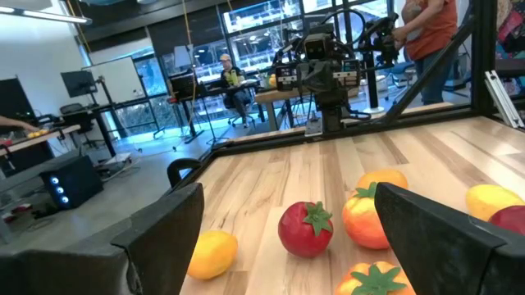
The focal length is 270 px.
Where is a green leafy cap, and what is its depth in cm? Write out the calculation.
Location: (317, 217)
Edge pixels: (316, 202), (318, 235)
Size in the image = sqrt((318 - 316)^2 + (235 - 202)^2) = 33 px
Real size: about 4.1 cm
Distance from the camera = focal length * real size / size in the image = 270 * 4.1 / 33 = 33.5 cm
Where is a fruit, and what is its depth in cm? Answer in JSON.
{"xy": [216, 247], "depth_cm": 33.3}
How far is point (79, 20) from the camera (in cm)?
395.5
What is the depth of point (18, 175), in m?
2.883
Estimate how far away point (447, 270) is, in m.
0.070
